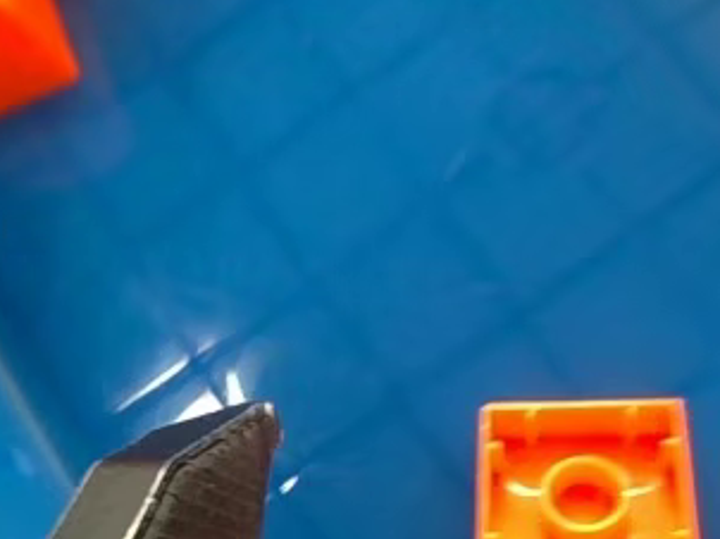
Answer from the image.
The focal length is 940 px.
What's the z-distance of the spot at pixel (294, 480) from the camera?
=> about 15.3 cm
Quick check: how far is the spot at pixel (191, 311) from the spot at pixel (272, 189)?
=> about 2.6 cm
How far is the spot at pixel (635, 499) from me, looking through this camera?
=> about 11.9 cm
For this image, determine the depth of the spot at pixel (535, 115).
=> about 16.7 cm
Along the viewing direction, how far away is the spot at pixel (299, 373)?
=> about 15.8 cm
